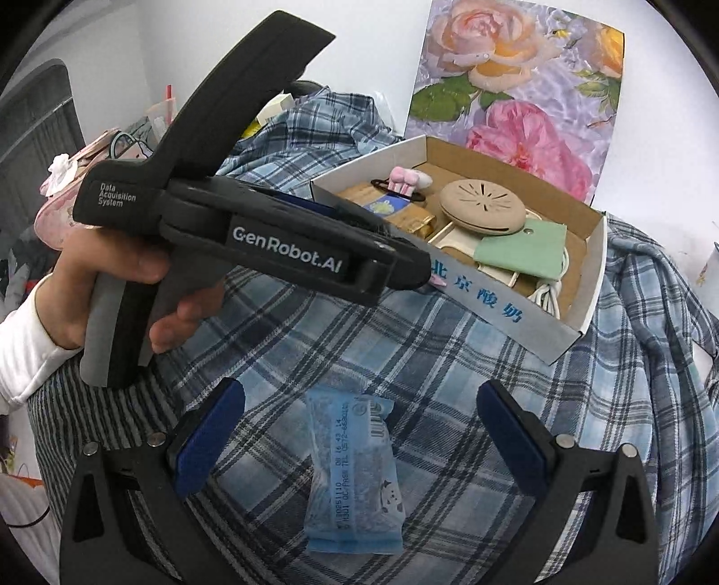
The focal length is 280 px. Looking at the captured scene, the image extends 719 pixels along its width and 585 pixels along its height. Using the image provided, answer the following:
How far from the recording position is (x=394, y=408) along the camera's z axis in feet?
0.46

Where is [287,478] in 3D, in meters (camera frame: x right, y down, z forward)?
(-0.036, 0.090, 0.116)

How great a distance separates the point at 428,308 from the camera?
18.2 cm

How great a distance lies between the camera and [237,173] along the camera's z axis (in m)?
0.34

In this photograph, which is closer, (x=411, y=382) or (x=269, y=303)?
(x=411, y=382)

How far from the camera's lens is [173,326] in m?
0.11

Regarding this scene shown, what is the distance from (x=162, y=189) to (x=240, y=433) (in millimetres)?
127

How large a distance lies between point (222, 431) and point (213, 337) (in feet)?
0.35

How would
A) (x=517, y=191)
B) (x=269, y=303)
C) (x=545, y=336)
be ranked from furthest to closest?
1. (x=517, y=191)
2. (x=269, y=303)
3. (x=545, y=336)

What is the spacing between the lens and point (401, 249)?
12.6 centimetres

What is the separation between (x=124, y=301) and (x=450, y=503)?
184 mm

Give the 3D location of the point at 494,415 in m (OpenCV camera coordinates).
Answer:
(0.051, 0.043, 0.088)

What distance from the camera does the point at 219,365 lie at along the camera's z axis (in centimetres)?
16.1

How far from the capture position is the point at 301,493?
11.1 centimetres

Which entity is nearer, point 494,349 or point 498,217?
point 494,349

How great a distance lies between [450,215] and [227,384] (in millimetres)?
206

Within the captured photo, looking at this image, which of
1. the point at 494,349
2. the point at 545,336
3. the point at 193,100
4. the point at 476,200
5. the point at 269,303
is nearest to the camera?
the point at 193,100

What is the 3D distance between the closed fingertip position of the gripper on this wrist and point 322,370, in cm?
3.6

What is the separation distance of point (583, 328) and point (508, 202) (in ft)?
0.46

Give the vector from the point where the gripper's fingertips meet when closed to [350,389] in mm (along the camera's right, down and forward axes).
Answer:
(-5, 13, 19)

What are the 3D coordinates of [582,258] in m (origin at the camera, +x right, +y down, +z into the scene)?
(0.222, -0.042, 0.205)

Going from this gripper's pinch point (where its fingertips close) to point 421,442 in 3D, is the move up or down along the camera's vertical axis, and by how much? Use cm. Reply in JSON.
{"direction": "down", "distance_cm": 3.6}

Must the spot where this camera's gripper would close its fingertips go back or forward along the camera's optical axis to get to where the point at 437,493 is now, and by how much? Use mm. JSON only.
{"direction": "back", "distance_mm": 22}

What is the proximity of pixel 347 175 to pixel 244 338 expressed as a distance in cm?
18.1

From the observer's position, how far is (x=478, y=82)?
263 mm

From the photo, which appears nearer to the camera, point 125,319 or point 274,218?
point 274,218

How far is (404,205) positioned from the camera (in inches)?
9.11
